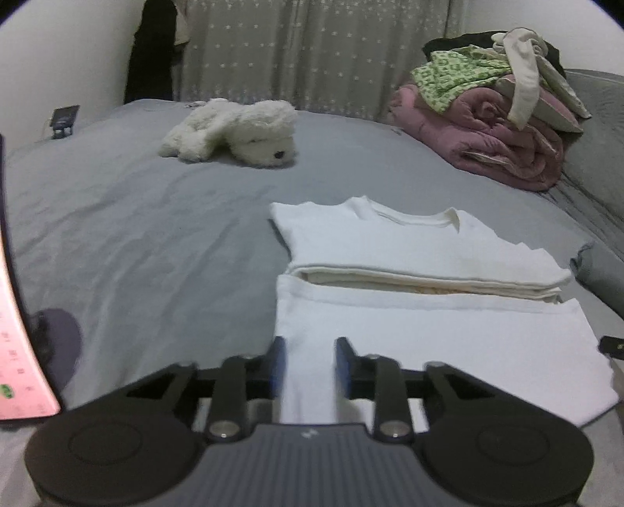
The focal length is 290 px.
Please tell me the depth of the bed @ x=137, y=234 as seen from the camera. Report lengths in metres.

0.257 metres or so.

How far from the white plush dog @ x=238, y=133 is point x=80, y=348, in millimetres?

About 404 millimetres apart.

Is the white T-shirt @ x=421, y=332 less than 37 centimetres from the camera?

Yes

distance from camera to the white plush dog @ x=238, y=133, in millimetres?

Looks like 433 millimetres.

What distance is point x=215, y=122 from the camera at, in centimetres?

The depth is 43.4 centimetres.

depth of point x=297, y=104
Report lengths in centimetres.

Point x=297, y=104 sits about 202.7 centimetres away.

